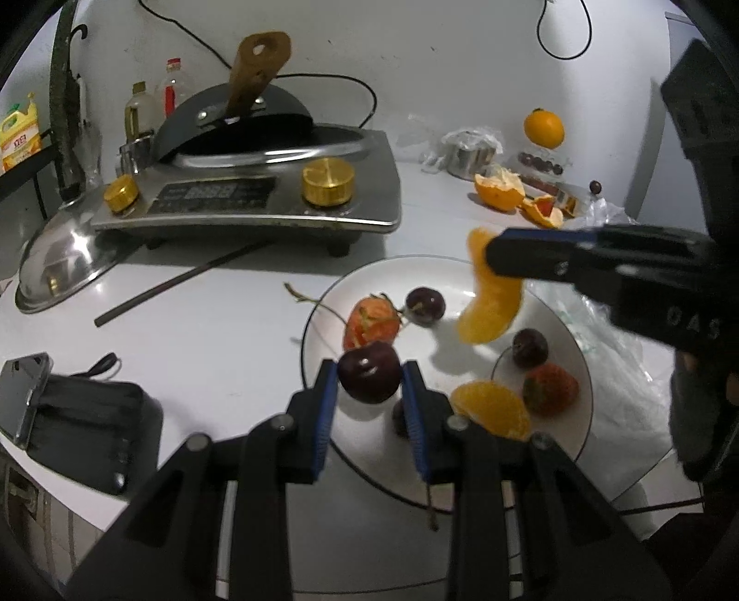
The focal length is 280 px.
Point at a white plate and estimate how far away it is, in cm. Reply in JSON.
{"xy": [369, 277], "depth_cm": 20.0}
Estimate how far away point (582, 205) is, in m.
0.38
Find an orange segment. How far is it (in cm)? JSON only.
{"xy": [492, 304], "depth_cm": 13.6}
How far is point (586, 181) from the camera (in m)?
0.64
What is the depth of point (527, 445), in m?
0.07
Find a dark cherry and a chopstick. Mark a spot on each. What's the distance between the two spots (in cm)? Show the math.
Dark cherry: at (368, 372), depth: about 11.0 cm
Chopstick: at (174, 282), depth: about 21.7 cm
Gap in the image plane: about 18.4 cm
Depth gap = 21.7 - 11.0 = 10.7 cm
Distance = sqrt(gap in the image plane^2 + depth gap^2) = sqrt(18.4^2 + 10.7^2) = 21.3 cm
